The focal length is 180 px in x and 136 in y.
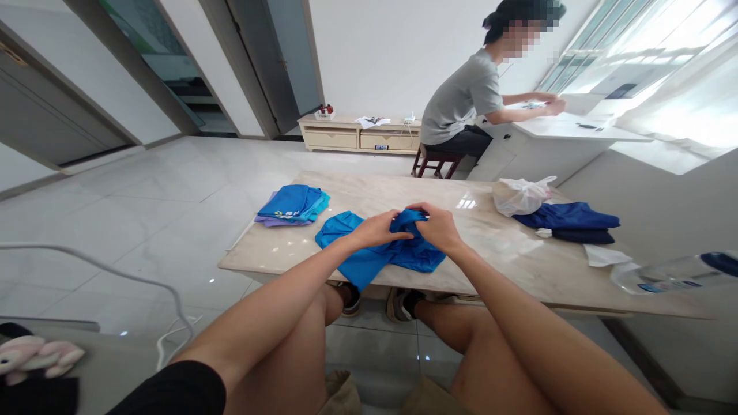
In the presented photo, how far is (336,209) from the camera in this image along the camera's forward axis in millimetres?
747

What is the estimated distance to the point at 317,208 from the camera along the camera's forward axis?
2.333 feet

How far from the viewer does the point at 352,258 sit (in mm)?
522

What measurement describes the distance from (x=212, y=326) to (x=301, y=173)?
94.4cm

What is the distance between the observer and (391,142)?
2.008 metres

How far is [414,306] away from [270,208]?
688 millimetres

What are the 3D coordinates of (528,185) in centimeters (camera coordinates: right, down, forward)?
(61.9, -11.6, 68.4)

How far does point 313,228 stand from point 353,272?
26.3 centimetres

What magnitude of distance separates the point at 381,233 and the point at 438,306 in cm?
36.6

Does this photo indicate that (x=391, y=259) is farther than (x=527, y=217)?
No

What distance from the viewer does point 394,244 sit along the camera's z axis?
0.546 metres

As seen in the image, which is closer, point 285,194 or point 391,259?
point 391,259

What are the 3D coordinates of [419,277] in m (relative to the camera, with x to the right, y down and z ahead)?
(0.153, 0.263, 0.513)

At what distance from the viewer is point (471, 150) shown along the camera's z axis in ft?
3.964

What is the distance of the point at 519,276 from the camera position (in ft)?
1.752

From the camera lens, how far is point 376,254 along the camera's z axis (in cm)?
53.2

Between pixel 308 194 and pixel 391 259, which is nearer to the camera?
pixel 391 259

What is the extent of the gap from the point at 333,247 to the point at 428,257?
35.6cm

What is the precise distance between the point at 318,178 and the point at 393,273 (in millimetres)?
713

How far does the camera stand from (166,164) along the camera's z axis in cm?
192.4

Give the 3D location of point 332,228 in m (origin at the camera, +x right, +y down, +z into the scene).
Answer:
(-0.123, 0.098, 0.656)
